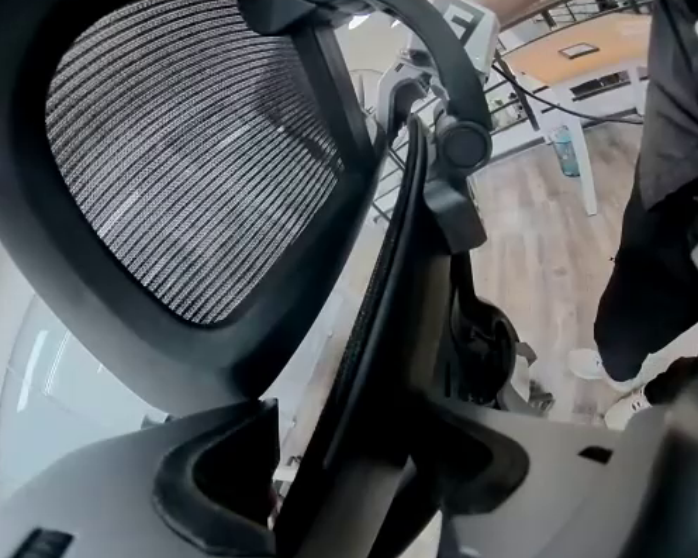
Would you say pixel (x=501, y=295) lies more than 71 cm from where the camera is? Yes or no? Yes.
What is the true 3D distance from pixel (x=534, y=278) to pixel (x=538, y=234) in centimetres? Roughly is fine. 29 cm.
Is it pixel (x=529, y=306) or pixel (x=538, y=234) that's farther from the camera? Pixel (x=538, y=234).
Estimate the camera's range to pixel (x=534, y=278). Give it in centimetres. Roughly is fine. 82 cm.
does pixel (x=529, y=243) sit further than 140 cm away from the lens
Yes or no? No.
Length of the straight line joining pixel (x=529, y=306) and pixel (x=529, y=243) in centimetres? Roughly is fine. 38 cm.
